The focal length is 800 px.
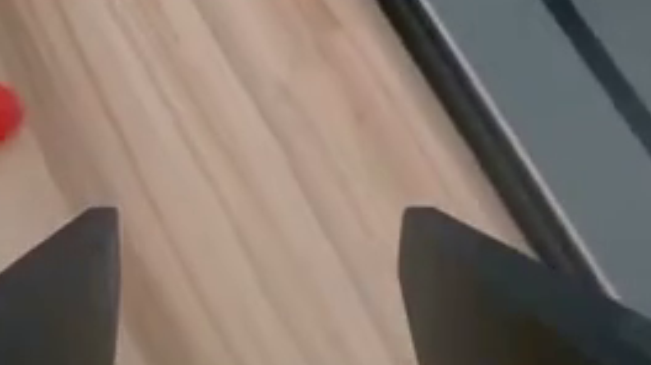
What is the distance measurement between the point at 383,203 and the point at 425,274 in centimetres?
46.1

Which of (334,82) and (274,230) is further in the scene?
(334,82)

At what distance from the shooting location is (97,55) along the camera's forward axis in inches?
20.04

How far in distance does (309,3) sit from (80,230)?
509 mm

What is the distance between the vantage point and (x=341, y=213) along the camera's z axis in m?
0.547

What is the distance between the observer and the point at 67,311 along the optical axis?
0.074m

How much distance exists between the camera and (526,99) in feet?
5.738

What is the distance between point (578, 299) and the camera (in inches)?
3.26

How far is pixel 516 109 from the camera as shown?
5.670ft

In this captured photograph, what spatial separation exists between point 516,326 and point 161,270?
16.82 inches

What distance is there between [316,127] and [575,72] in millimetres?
1387

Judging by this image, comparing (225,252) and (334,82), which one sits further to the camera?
(334,82)

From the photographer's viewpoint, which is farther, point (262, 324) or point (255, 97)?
point (255, 97)

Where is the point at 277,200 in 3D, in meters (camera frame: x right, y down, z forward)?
(-0.033, 0.011, 0.531)

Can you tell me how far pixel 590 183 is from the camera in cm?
174.9

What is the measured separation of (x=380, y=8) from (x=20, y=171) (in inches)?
11.59

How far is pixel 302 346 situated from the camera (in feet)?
1.679

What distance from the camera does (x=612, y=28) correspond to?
1.900 metres

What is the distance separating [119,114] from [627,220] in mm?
1460

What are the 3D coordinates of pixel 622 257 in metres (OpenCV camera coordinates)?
(0.581, 0.143, 1.727)

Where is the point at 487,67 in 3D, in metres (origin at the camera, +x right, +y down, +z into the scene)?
(0.331, -0.245, 1.732)
